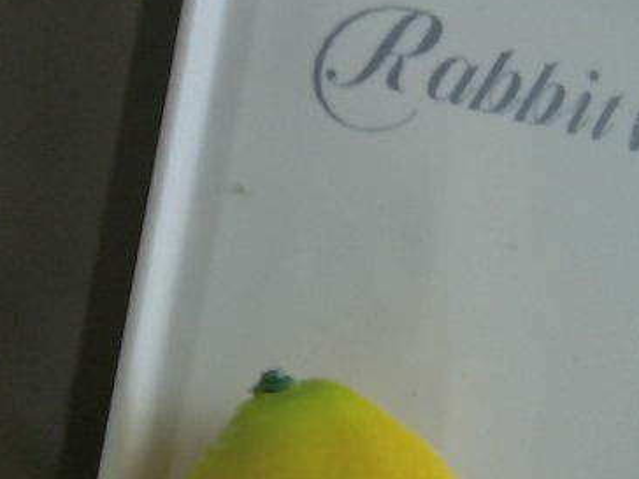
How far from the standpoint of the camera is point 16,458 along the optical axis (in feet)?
0.554

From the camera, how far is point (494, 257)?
0.623ft

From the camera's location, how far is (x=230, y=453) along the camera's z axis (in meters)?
0.146

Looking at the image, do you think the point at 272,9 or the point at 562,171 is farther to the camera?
the point at 562,171

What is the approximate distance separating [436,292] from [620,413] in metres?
0.059

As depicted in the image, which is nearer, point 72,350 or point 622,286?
point 72,350

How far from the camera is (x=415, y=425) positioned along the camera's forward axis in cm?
18.8

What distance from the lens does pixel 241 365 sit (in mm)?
177

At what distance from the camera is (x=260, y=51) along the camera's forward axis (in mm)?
172

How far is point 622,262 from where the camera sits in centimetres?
20.0

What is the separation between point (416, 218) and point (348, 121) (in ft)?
0.088

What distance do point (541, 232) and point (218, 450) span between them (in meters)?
0.092

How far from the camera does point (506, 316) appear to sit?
19.2cm

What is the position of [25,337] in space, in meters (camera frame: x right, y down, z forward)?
(-0.060, 0.020, 0.167)

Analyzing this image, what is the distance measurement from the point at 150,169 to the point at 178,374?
44mm

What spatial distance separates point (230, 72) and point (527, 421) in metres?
0.107

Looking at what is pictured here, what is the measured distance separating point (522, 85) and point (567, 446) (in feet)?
0.288

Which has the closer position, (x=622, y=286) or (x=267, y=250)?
(x=267, y=250)

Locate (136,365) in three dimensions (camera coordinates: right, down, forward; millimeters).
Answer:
(-38, 26, 171)

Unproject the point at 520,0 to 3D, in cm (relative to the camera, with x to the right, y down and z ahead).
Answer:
(4.7, -5.5, 18.7)

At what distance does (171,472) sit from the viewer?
0.177 meters
